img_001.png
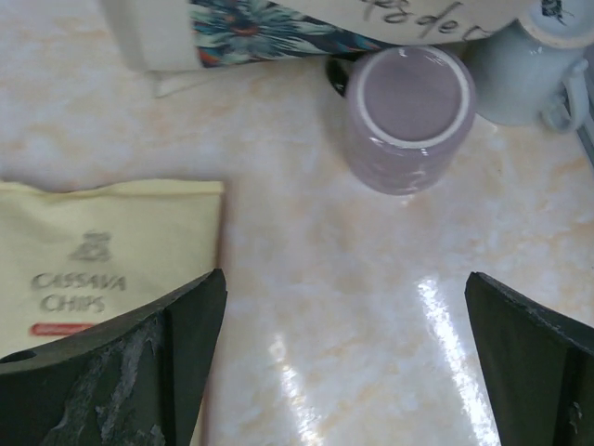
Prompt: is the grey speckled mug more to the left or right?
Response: Right.

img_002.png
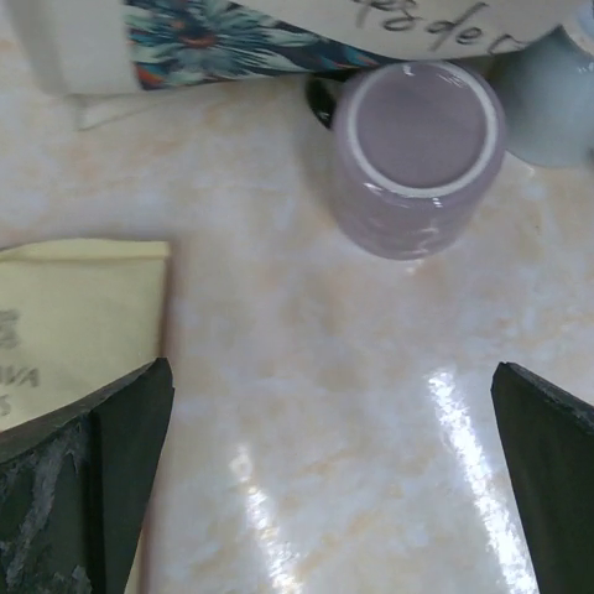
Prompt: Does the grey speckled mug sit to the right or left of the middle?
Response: Right.

